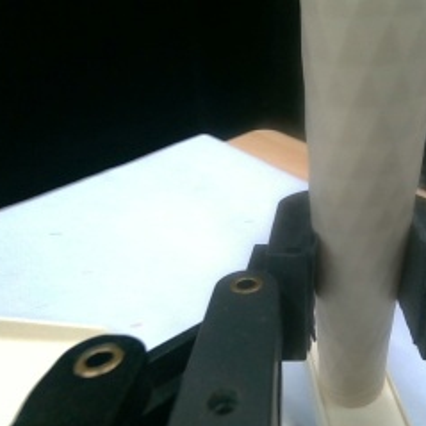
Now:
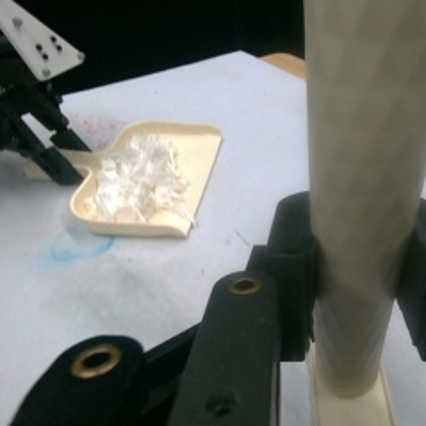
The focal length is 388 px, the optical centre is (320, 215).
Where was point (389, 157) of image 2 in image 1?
moved
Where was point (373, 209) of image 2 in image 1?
moved
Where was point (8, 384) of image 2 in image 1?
out of view
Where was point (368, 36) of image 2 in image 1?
moved
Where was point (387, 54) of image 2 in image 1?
moved
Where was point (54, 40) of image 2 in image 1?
out of view
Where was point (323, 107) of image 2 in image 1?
moved
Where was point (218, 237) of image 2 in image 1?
out of view
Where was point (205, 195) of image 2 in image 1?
out of view
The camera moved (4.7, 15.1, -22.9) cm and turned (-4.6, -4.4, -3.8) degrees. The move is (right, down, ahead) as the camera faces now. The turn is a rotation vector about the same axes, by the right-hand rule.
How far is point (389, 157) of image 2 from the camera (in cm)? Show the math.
Match in image 1: it moved, so can't triangulate
Depth ≈ 7.1 cm
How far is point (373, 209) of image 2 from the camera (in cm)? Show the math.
Match in image 1: it moved, so can't triangulate
Depth ≈ 7.8 cm
